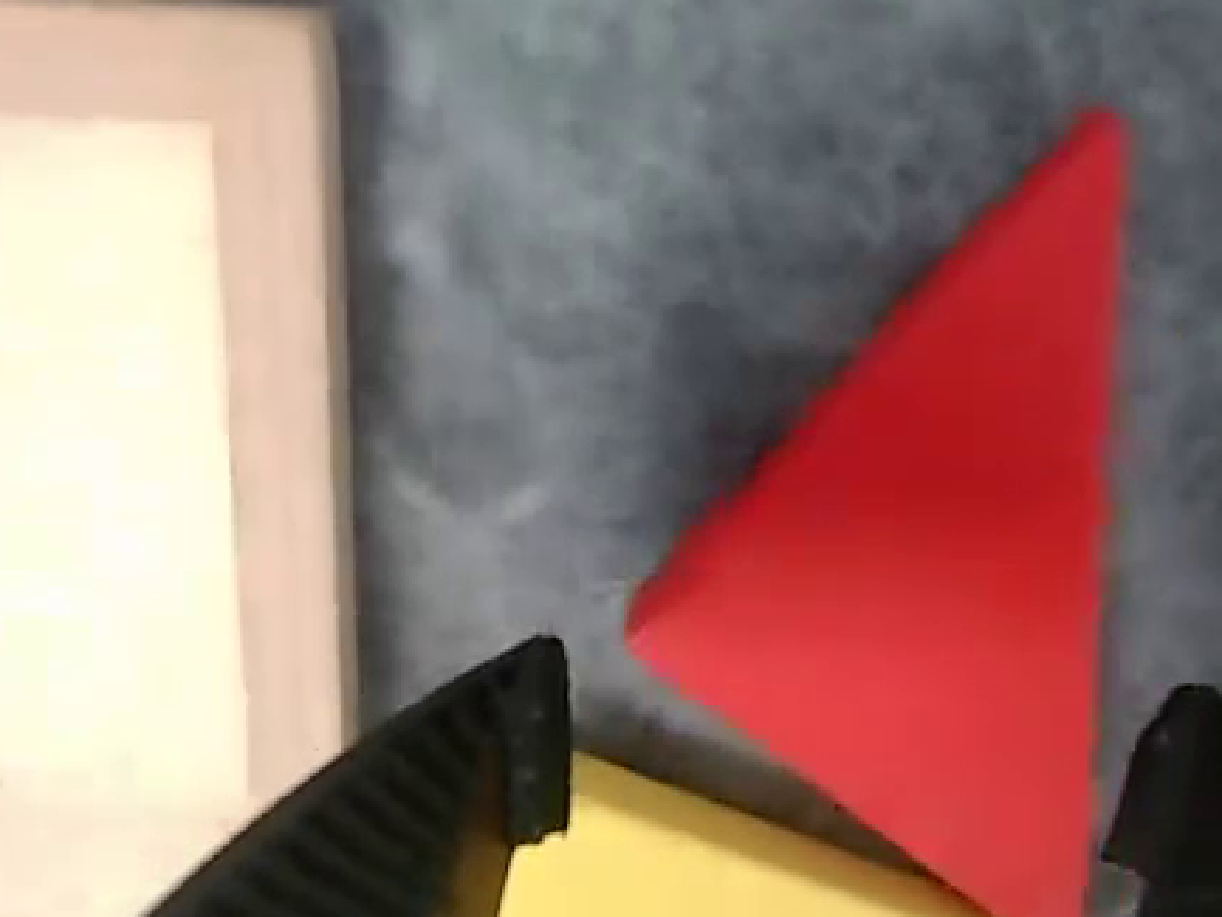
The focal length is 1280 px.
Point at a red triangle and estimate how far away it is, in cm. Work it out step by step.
Location: (881, 608)
Edges: (706, 517), (1098, 538)
Apparent size = √((1098 - 706)² + (538 - 517)²) = 393 px
True size ≈ 3.9 cm
Distance = focal length · true size / apparent size = 1280 · 3.9 / 393 = 12.7 cm
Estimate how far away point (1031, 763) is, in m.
0.138
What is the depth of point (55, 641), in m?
0.144
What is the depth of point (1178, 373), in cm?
13.1
